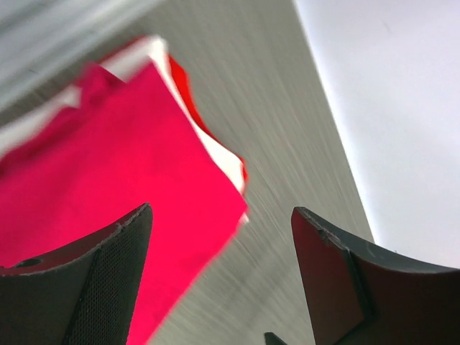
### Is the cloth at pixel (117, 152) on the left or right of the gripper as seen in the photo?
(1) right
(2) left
(2)

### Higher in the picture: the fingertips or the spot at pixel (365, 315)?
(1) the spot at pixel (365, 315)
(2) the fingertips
(2)

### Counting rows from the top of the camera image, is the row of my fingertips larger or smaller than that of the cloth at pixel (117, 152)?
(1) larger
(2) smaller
(1)

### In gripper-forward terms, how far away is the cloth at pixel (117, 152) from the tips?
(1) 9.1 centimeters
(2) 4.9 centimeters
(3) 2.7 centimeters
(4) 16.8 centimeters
(1)

